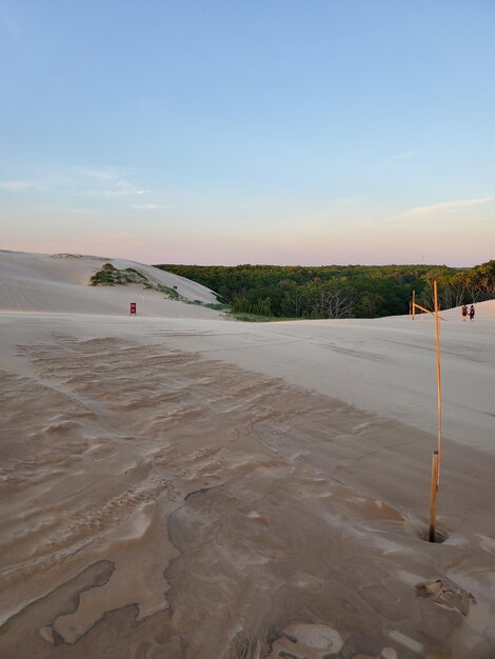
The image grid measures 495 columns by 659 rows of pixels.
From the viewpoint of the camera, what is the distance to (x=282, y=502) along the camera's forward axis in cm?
283

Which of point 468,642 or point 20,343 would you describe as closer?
point 468,642

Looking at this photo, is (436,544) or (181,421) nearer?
(436,544)

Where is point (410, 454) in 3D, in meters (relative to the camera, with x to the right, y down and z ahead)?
(1.40, 1.07, 3.78)

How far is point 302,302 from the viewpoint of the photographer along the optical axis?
4503 cm

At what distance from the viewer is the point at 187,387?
4.97 meters

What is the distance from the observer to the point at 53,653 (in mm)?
1656

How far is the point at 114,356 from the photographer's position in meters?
5.98

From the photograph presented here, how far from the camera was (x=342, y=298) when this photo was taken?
45750 millimetres

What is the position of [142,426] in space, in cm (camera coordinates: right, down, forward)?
(-91, 85, 382)

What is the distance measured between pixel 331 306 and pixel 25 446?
1656 inches

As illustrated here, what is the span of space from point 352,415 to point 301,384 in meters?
1.07

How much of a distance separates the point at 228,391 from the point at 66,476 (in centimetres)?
240

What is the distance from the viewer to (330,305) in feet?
142

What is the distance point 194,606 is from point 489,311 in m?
32.8

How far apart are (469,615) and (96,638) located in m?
1.60

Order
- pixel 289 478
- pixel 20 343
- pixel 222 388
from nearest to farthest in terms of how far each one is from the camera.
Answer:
pixel 289 478 < pixel 222 388 < pixel 20 343

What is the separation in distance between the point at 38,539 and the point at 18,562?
0.55ft

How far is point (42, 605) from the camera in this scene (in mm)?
1849

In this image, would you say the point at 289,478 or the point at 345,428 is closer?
the point at 289,478

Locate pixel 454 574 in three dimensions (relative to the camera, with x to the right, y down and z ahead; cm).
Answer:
(105, 124, 222)

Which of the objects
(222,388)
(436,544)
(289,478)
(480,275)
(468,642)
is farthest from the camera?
(480,275)

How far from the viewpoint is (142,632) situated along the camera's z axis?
178 centimetres
